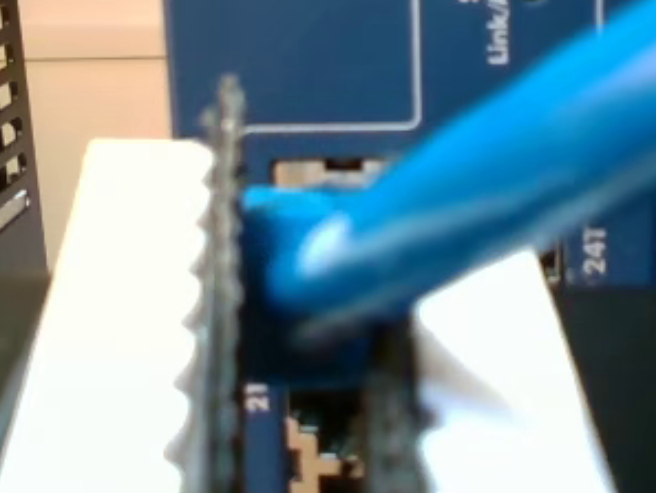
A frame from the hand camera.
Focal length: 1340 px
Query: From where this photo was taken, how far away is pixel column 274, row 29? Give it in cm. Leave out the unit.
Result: 11.8
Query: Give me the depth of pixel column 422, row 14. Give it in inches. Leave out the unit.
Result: 4.6
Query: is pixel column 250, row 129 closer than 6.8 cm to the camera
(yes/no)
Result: no
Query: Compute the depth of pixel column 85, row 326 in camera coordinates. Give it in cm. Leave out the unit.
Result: 8.6
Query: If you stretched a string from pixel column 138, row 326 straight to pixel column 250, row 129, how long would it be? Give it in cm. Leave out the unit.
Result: 3.9
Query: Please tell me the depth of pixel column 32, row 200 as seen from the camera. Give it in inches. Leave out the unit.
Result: 21.5
